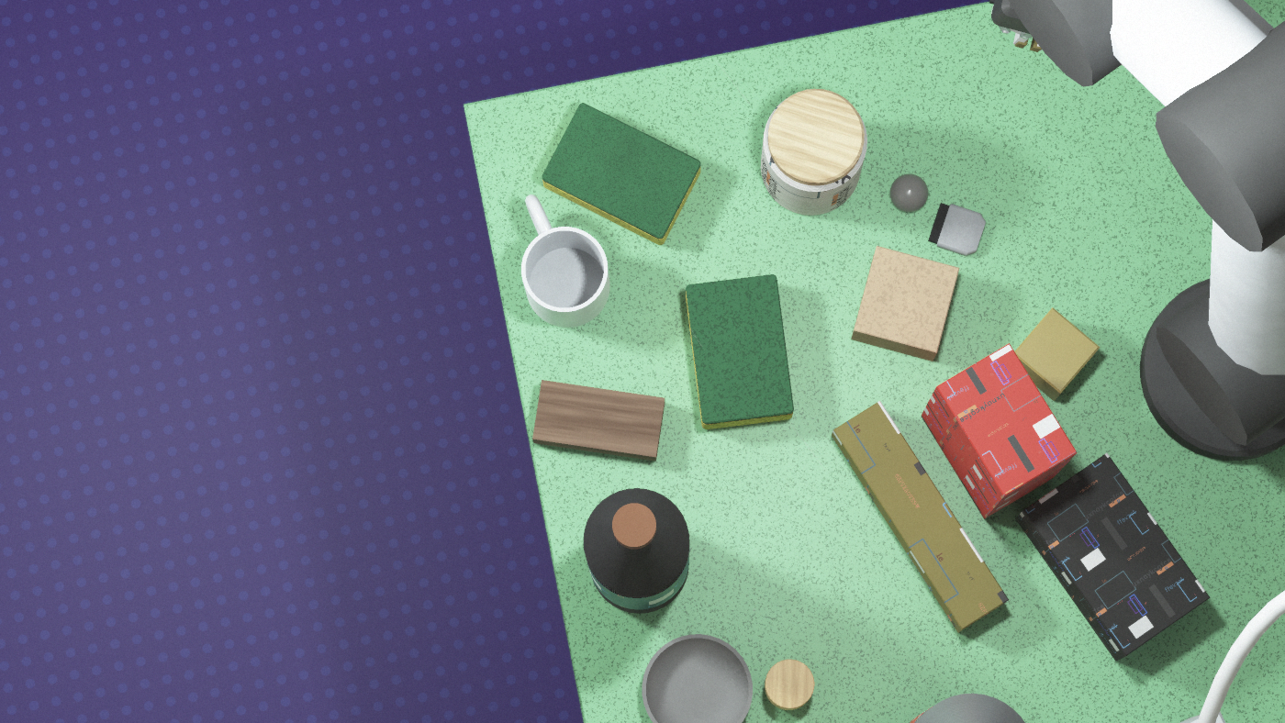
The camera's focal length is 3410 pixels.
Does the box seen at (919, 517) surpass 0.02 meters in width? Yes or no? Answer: yes
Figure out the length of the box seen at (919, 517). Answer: 0.18 meters
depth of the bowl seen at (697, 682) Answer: 2.60 meters
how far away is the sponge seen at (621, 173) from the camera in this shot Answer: 2.63 meters
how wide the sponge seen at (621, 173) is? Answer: 0.07 meters
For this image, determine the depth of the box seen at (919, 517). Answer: 2.58 meters
